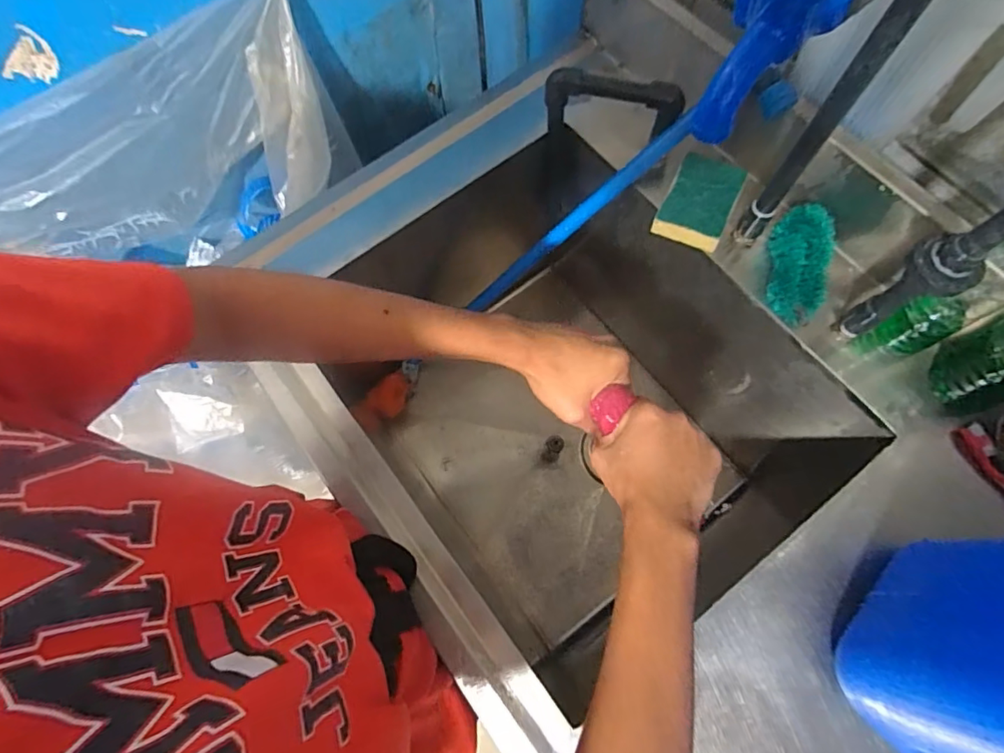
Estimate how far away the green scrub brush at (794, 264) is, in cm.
55.4
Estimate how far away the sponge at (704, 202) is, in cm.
58.5
